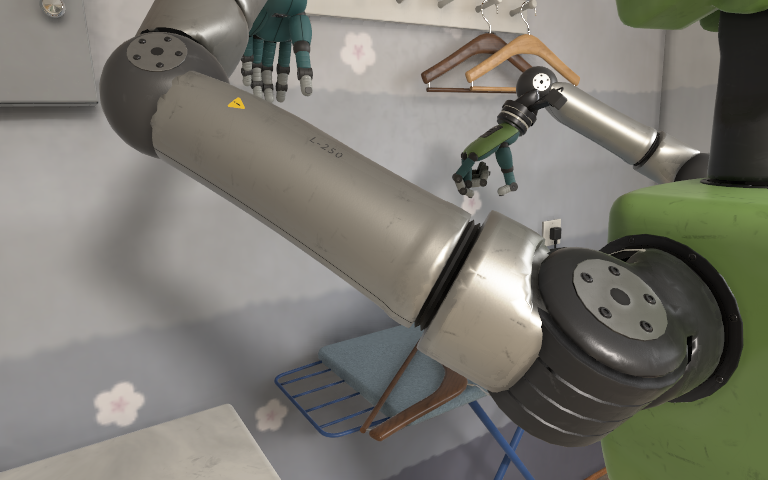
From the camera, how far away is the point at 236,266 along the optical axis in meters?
1.127

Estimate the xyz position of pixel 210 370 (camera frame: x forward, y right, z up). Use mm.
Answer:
(1132, -386, -290)

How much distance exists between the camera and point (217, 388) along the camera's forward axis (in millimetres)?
1148

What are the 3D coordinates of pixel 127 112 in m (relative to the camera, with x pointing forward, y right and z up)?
(0.356, -0.179, 0.089)

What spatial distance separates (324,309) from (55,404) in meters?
0.579

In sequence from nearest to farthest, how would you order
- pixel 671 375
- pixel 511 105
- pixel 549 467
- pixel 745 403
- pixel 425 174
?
pixel 671 375 → pixel 745 403 → pixel 511 105 → pixel 425 174 → pixel 549 467

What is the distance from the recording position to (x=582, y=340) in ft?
0.925

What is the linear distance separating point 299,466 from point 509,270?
1176 millimetres

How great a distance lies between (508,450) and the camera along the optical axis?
4.362 feet

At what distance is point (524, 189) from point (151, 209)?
1.058 m

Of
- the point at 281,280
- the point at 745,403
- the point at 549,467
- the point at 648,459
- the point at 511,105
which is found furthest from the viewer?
the point at 549,467

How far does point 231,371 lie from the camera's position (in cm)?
115.9

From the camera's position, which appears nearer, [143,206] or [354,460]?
[143,206]

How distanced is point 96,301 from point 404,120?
2.642 ft

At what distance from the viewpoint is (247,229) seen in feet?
3.696

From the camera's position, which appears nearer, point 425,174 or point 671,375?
point 671,375

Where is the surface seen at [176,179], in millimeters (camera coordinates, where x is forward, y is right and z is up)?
(1032, -420, 123)

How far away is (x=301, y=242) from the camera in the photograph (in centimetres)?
34.9

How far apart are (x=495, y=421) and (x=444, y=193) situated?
0.794m

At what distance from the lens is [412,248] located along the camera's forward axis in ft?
1.035

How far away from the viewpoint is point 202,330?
110.9cm

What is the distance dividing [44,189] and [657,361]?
1.004 m

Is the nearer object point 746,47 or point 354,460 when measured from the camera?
point 746,47
